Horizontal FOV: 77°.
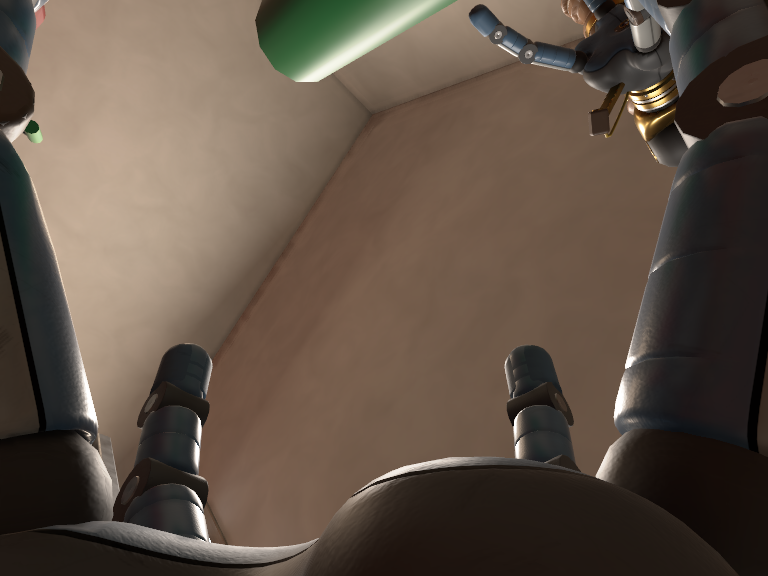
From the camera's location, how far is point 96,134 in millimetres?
3644

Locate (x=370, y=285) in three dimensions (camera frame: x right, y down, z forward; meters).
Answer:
(-0.085, -0.016, 3.045)

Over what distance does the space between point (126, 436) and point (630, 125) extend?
420.3cm

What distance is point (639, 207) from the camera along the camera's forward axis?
189.8 centimetres

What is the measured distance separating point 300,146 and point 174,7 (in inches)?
56.60

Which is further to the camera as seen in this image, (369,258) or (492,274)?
(369,258)

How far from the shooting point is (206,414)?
19.5 centimetres

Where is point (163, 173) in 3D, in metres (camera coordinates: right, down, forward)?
(-1.793, -0.931, 3.920)

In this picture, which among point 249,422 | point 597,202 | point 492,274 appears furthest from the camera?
point 249,422

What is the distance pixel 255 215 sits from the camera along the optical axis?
4.363 metres

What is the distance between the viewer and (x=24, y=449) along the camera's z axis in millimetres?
50

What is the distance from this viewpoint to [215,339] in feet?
14.085

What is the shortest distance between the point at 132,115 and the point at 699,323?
4.416 metres

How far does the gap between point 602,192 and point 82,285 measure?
3.662 m

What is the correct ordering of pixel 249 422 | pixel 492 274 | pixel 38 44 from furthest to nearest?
pixel 38 44 > pixel 249 422 > pixel 492 274

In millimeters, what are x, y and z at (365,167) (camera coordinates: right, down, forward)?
(-162, -1056, 4224)

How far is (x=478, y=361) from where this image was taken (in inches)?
80.82

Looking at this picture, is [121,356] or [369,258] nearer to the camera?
[369,258]

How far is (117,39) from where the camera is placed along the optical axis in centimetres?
364.9

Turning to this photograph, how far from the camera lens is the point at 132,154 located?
378.7 centimetres

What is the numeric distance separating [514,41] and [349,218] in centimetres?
337.7

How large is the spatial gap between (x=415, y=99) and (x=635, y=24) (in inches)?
161.16

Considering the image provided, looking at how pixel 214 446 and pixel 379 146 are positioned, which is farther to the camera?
pixel 379 146
